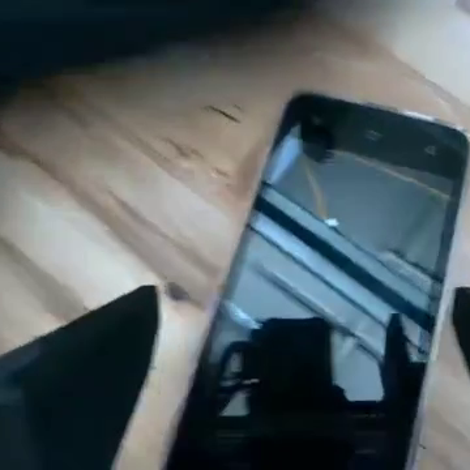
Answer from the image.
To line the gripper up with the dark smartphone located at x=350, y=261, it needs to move 0.020 m to the right.
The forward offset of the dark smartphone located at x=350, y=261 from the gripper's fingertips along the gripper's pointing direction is 0.051 m.
